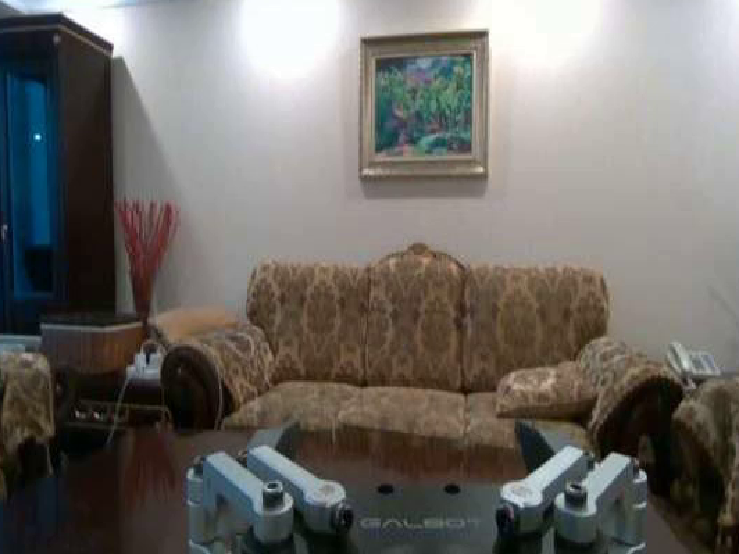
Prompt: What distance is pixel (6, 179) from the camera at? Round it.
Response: approx. 2.9 m

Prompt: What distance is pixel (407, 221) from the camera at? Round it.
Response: approx. 2.8 m

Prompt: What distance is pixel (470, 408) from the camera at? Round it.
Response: approx. 2.1 m

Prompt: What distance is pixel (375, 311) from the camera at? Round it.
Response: approx. 2.5 m

